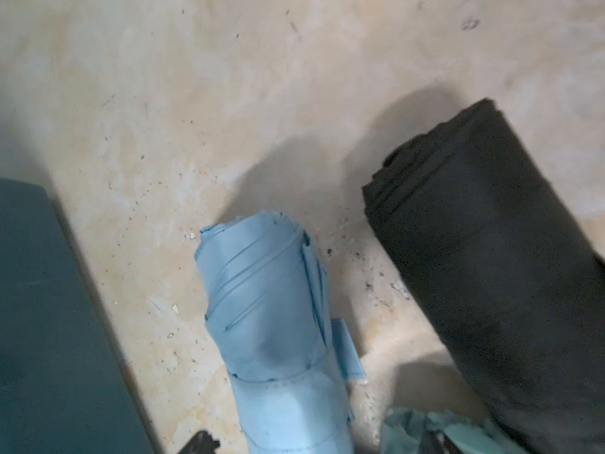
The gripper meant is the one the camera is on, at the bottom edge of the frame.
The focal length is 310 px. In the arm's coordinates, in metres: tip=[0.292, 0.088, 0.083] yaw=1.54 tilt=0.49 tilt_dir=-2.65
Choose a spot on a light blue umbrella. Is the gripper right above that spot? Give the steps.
Light blue umbrella: at (287, 353)
Where the gripper would land: (327, 404)
Gap right in the image: about -0.015 m
Gap up in the image: about 0.020 m
Image right, in the arm's axes = (cos(yaw), sin(yaw)) = (cos(1.54), sin(1.54)) = (0.031, 1.000)
Image up, in the arm's axes = (-sin(yaw), cos(yaw)) = (-1.000, 0.031)
Move = gap right * image right + gap up * image up = -0.015 * (0.031, 1.000) + 0.020 * (-1.000, 0.031) = (-0.020, -0.014) m
Goal = tip + move = (0.292, 0.088) + (-0.020, -0.014) = (0.272, 0.074) m
Length of the move = sqrt((-0.020)^2 + (-0.014)^2) = 0.024 m
Lined up (within 0.02 m)? 0.024 >= 0.02, so no
